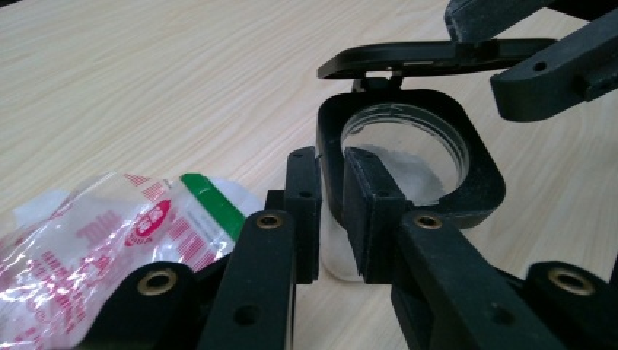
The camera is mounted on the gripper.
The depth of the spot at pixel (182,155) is 24.1cm.
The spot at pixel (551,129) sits 26.8cm from the camera.
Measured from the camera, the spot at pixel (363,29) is 34.7cm away.
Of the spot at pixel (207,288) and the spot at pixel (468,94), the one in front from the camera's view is the spot at pixel (207,288).
